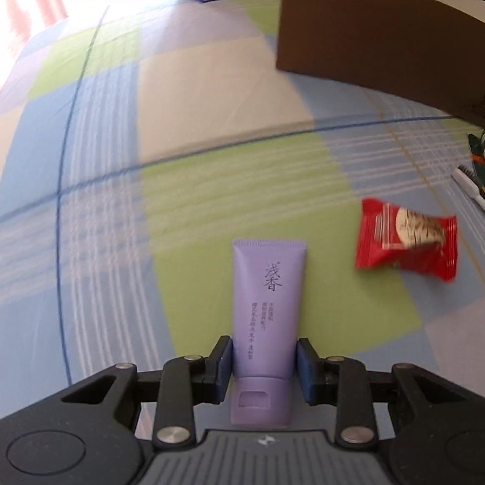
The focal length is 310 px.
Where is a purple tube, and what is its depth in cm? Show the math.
Position in the image: (268, 267)
Opposite edges: (233, 331), (296, 333)
Apparent size = √((296 - 233)² + (333 - 331)²) = 63 px
Actual size ≈ 3.1 cm
Depth = focal length · actual size / apparent size = 310 · 3.1 / 63 = 15.3 cm
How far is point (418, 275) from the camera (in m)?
0.194
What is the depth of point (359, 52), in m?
0.233
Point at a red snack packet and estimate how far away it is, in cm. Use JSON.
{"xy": [397, 236], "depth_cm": 17.8}
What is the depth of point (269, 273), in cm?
15.9
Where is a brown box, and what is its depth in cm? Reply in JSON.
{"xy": [427, 52], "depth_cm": 20.9}
